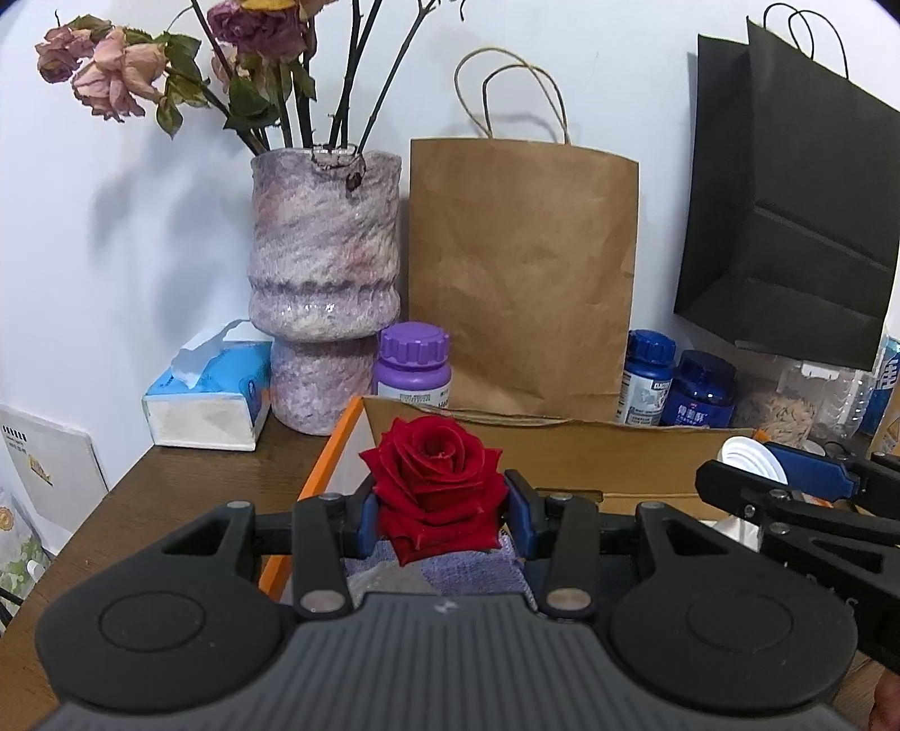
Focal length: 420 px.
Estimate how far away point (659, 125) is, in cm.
33.6
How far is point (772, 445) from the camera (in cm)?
25.3
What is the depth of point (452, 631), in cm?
5.2
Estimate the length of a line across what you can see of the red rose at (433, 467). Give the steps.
Physical size ≈ 4.5 cm
Opposite edges: (424, 415), (449, 553)
Size in pixels = sqrt((449 - 424)^2 + (553 - 415)^2) = 140 px
